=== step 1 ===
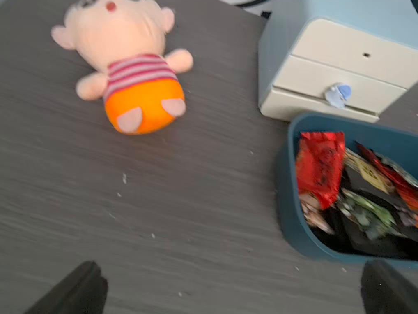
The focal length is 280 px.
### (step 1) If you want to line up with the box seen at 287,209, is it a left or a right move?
My answer: right.

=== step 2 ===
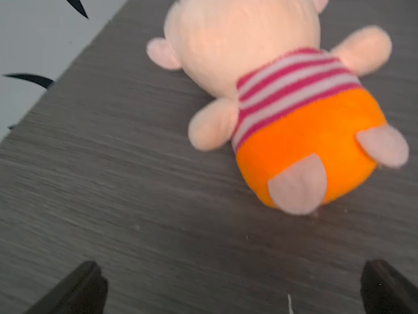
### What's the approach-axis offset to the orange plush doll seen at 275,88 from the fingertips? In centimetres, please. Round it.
9 centimeters forward.

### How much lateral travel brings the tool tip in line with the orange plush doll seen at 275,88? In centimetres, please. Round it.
That's 3 centimeters to the right.

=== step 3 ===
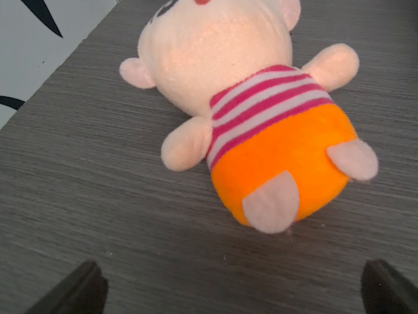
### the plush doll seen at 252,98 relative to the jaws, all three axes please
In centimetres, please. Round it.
Shift 2 centimeters to the right, 3 centimeters up and 9 centimeters forward.

